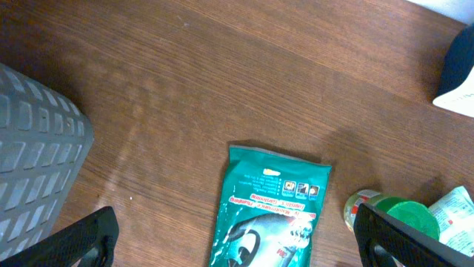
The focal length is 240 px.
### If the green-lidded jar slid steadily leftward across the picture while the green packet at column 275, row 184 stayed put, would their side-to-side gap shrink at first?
yes

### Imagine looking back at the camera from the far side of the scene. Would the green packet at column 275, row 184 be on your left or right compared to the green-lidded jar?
right

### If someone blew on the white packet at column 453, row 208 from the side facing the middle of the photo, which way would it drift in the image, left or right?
right

